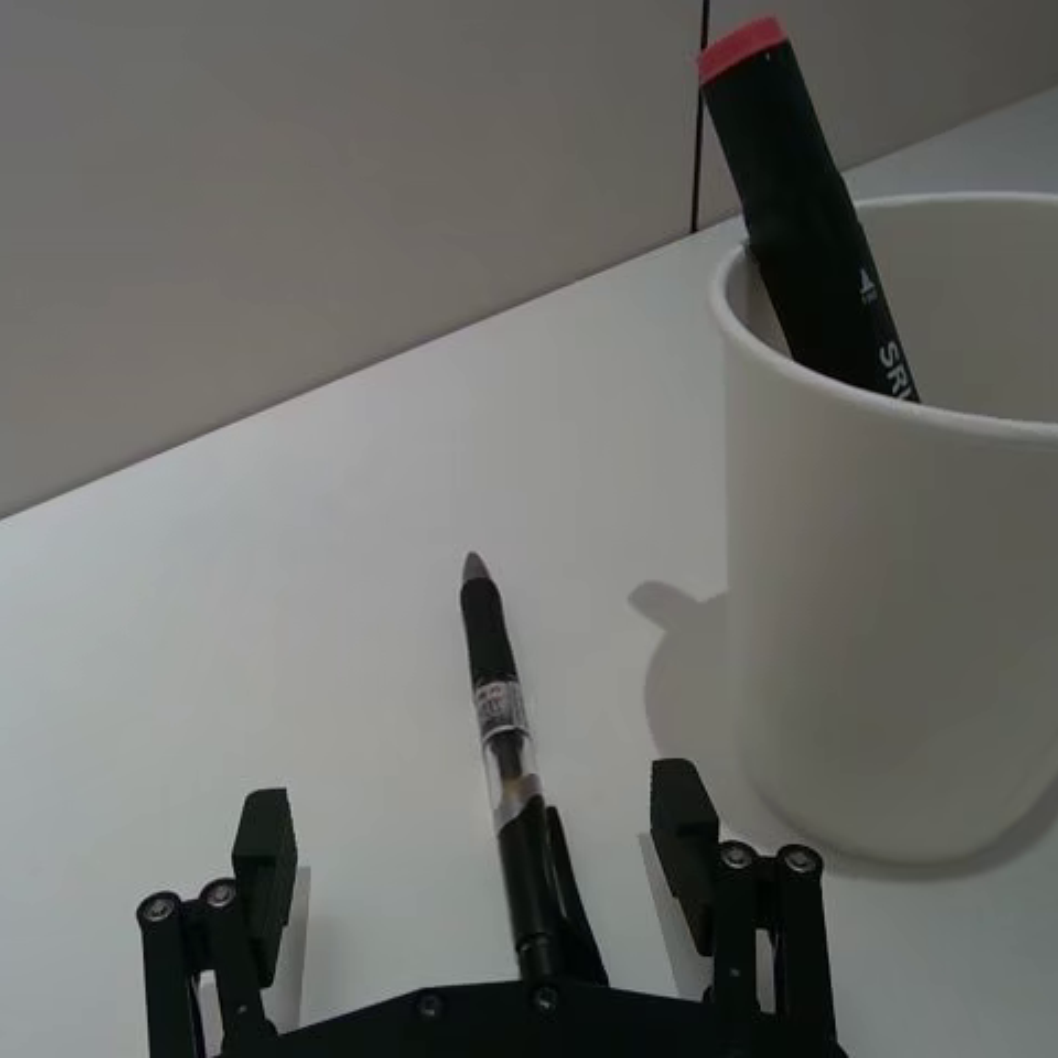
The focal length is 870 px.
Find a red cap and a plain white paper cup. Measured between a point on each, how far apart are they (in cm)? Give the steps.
Red cap: pixel (759, 34), depth: about 14.3 cm
Plain white paper cup: pixel (935, 552), depth: about 12.4 cm
Gap across the image: about 8.7 cm
Depth gap = 14.3 - 12.4 = 1.9 cm
Straight-line distance = sqrt(gap across the image^2 + depth gap^2) = sqrt(8.7^2 + 1.9^2) = 8.9 cm
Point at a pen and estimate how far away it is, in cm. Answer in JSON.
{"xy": [810, 243], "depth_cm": 15.1}
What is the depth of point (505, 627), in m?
0.258
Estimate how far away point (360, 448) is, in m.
0.346
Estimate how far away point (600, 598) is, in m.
0.270
